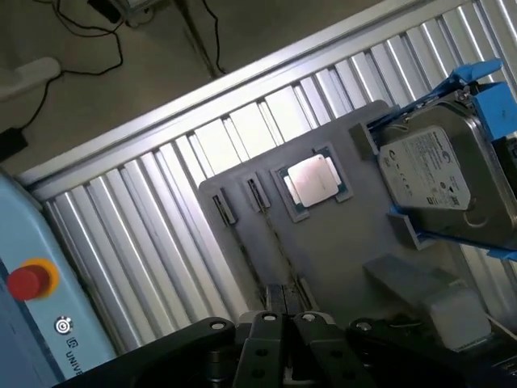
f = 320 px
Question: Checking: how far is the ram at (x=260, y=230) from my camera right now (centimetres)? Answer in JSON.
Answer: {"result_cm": 31.9}

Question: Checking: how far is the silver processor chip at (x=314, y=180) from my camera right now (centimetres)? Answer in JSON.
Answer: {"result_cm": 30.4}

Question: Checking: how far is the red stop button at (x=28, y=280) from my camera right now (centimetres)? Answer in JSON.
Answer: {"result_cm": 26.9}

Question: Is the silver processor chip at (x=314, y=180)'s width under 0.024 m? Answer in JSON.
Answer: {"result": false}

